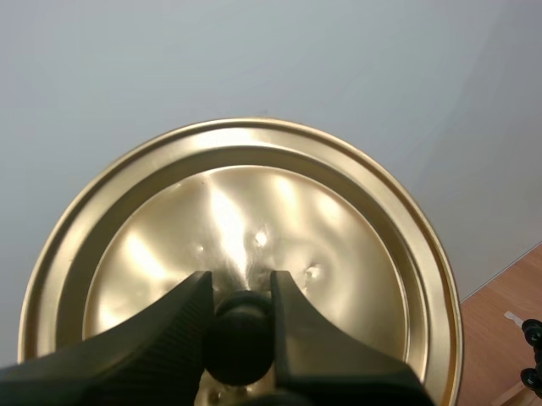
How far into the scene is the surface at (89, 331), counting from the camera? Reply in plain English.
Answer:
From where the picture was taken, the surface at (89, 331) is about 5.6 inches away.
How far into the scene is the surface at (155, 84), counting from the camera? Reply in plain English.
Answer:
From where the picture was taken, the surface at (155, 84) is about 11.6 inches away.
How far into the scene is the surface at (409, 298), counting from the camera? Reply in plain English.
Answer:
From where the picture was taken, the surface at (409, 298) is about 5.3 inches away.
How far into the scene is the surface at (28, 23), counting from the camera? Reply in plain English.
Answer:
From where the picture was taken, the surface at (28, 23) is about 10.0 inches away.
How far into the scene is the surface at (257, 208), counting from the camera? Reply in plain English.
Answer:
From where the picture was taken, the surface at (257, 208) is about 5.6 inches away.
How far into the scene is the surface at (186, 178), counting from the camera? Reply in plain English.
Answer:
From where the picture was taken, the surface at (186, 178) is about 5.7 inches away.
